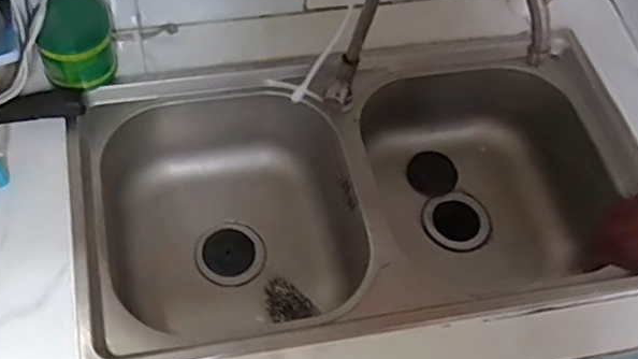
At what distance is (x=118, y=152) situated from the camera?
927 mm

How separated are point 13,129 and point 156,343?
365mm

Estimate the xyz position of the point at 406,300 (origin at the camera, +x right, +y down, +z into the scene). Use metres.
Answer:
(0.103, 0.149, 0.779)

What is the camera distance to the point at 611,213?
2.985 feet

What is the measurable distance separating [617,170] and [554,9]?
0.271 metres

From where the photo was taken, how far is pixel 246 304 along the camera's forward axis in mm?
905

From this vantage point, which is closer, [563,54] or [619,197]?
[619,197]

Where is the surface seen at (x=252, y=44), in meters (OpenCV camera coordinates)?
(-0.102, -0.196, 0.964)

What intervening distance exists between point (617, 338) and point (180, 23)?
69.4 centimetres

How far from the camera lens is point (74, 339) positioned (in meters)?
0.681

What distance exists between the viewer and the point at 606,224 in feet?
3.004

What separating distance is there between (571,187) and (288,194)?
40.7cm

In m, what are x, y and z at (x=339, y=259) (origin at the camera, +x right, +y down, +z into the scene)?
(0.026, 0.116, 0.907)

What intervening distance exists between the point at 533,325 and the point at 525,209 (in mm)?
305

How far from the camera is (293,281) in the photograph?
927 mm

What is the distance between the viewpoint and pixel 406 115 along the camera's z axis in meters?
1.154

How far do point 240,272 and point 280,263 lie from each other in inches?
2.43

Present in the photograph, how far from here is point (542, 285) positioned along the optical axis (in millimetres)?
833

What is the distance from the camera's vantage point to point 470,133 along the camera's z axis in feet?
3.597
